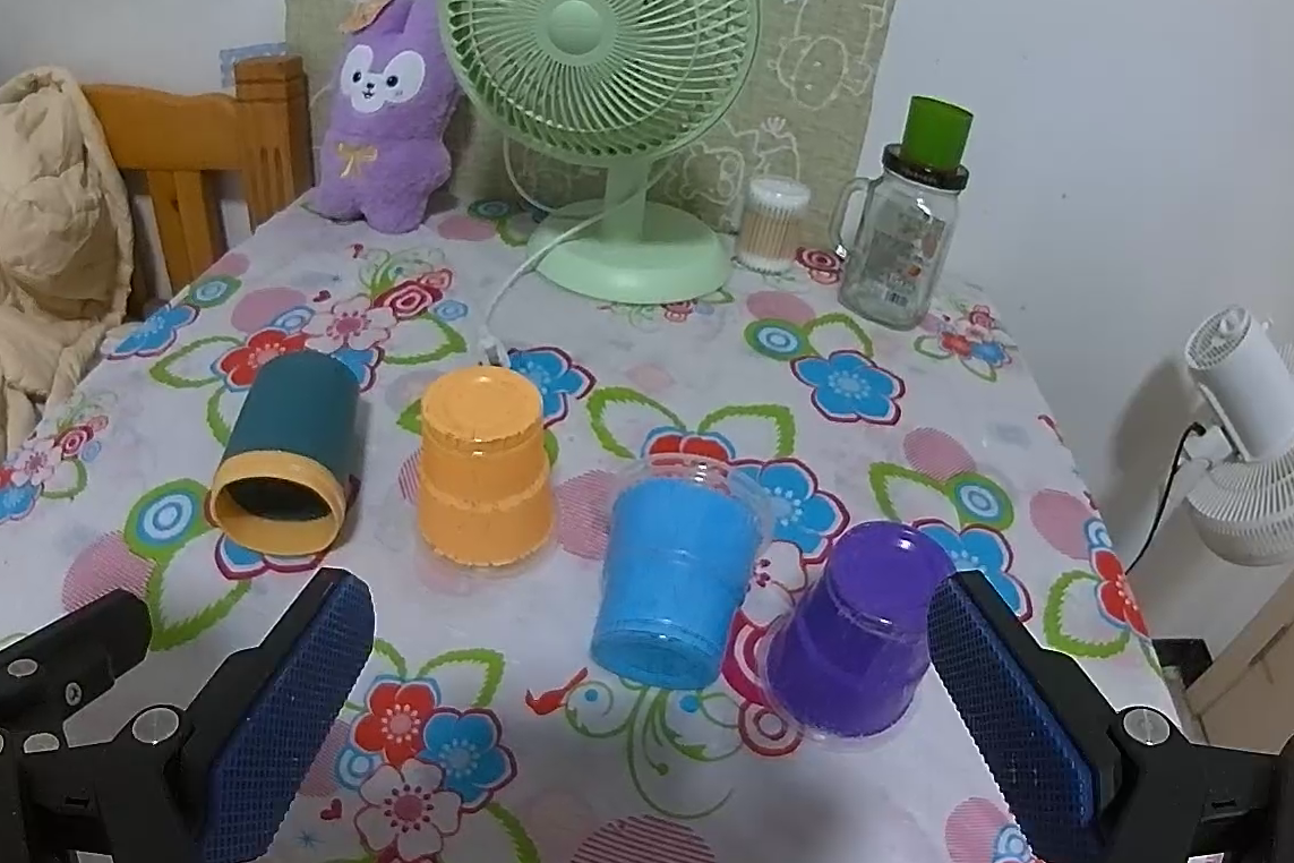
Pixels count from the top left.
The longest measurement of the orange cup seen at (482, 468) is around nine centimetres.
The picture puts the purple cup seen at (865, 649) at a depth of twenty-three centimetres.
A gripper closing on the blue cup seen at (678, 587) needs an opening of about six centimetres.
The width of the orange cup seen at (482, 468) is six centimetres.
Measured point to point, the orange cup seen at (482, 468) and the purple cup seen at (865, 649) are seventeen centimetres apart.
